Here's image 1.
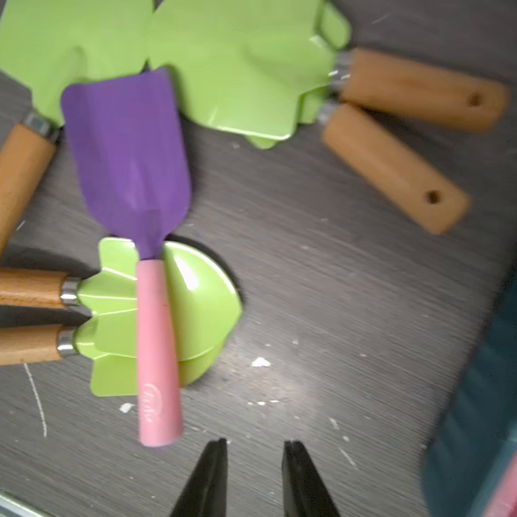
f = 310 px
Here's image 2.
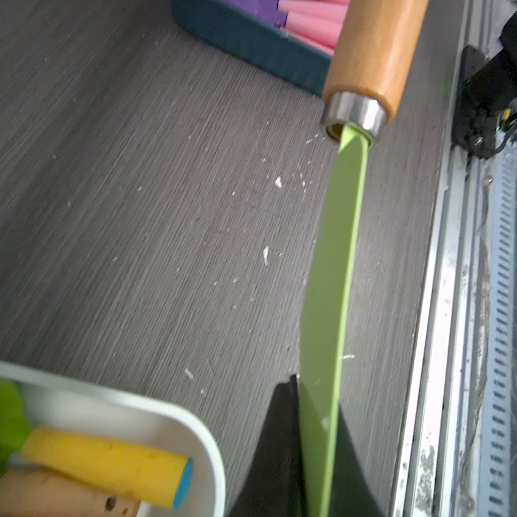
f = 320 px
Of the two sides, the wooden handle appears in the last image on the right.
